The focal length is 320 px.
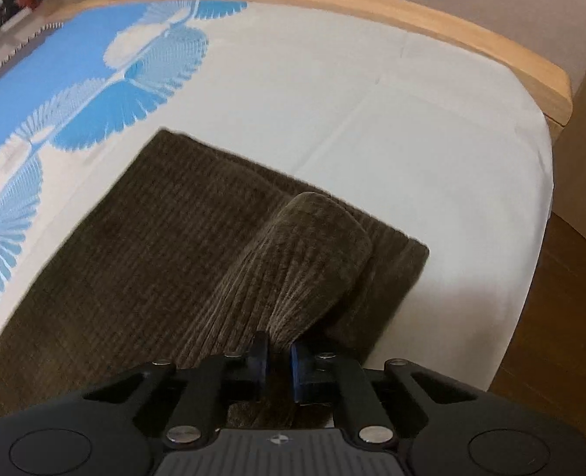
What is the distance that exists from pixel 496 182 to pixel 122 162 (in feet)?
1.068

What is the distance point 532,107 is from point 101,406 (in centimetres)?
36.4

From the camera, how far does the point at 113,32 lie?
0.466m

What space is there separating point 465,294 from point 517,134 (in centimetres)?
16.0

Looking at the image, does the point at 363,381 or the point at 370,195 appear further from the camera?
the point at 370,195

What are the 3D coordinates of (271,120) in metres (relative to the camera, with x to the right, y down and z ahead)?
(-0.018, -0.101, 0.269)

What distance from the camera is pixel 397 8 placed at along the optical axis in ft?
0.998

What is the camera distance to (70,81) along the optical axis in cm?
41.1

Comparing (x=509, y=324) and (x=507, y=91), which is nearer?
(x=509, y=324)

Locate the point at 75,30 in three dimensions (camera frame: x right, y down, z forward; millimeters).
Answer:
(-528, -534, 551)

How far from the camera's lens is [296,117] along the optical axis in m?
0.266

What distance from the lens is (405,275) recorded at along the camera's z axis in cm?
18.6

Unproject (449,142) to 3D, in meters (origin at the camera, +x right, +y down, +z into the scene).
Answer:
(0.124, -0.077, 0.230)

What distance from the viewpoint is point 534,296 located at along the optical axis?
61.8 centimetres

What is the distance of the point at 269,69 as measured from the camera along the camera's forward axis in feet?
1.005

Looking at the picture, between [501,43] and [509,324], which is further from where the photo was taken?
[501,43]

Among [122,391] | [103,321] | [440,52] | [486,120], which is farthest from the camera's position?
[440,52]

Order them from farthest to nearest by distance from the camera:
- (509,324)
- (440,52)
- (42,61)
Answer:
1. (42,61)
2. (440,52)
3. (509,324)

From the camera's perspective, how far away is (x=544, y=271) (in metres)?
0.640

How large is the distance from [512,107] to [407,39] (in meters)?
0.137

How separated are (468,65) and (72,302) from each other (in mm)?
419

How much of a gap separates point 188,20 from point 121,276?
42.8 cm

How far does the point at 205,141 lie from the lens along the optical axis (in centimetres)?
27.1
